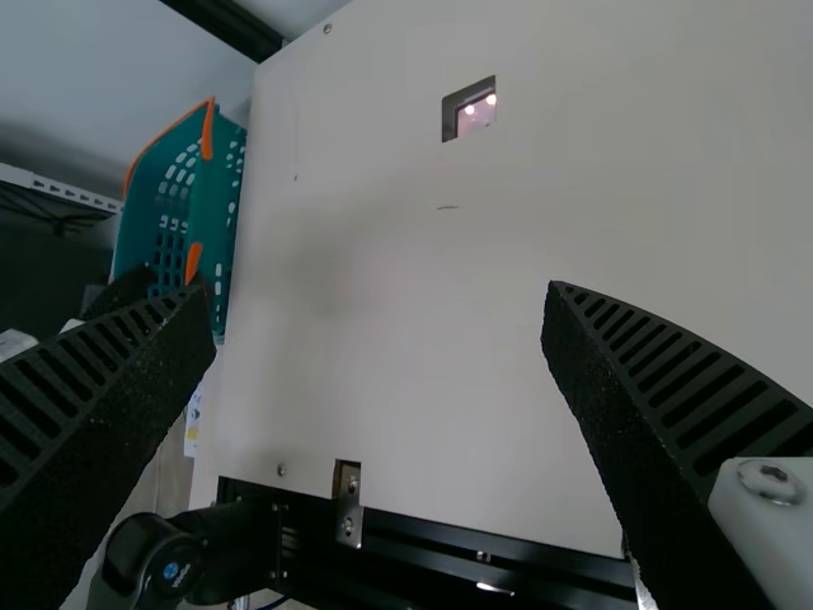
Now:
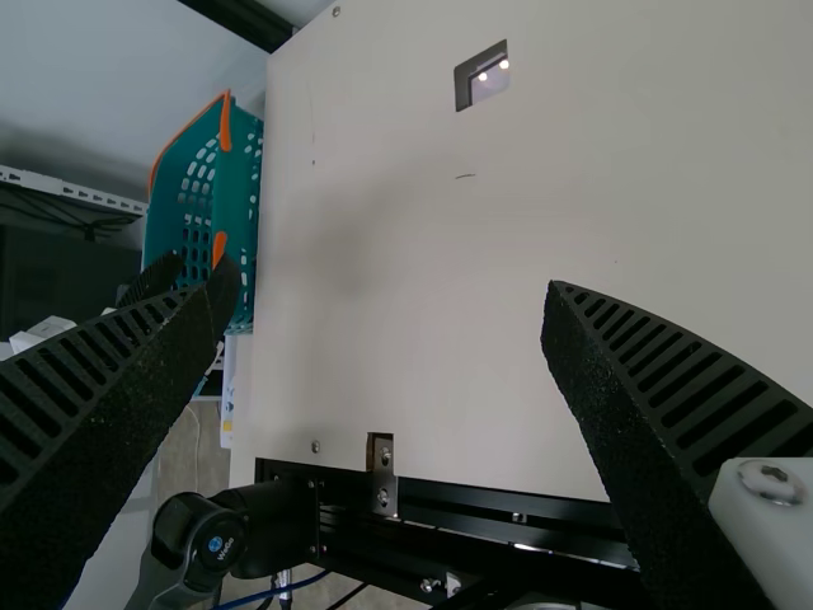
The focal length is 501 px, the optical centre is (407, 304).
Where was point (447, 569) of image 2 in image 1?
[408, 604]
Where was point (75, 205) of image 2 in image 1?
[46, 198]
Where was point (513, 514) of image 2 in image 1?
[478, 552]
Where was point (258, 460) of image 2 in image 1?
[221, 479]
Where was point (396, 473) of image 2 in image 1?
[362, 503]
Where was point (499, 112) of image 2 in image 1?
[484, 146]
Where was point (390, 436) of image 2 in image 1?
[358, 464]
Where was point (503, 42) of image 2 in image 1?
[492, 78]
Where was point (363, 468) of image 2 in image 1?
[329, 495]
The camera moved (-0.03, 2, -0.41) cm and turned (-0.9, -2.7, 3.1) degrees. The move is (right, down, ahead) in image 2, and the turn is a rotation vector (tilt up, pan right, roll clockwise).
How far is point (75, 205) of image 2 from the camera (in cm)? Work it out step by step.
Match in image 1: (46, 198)
Lens distortion: small
Without the rotation = (46, 198) rotated by (0.9, 2.7, -3.1) degrees = (74, 212)
Disparity in y = 212 - 205 = 7 px, too small to triangulate
Estimated depth: about 121.6 cm
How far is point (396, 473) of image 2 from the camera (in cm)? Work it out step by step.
Match in image 1: (362, 503)
Lens distortion: small
Without the rotation = (362, 503) rotated by (0.9, 2.7, -3.1) degrees = (396, 495)
Disparity in y = 495 - 473 = 22 px
Pixels from centre = 495 - 304 = 191 px
Depth = (focal length * move down - pixels from centre * move ahead) / disparity = (501 * 2 - 191 * (-0.41)) / 22 = (1002 - (-78.31)) / 22 = 1080.31 / 22 = 49.1 cm
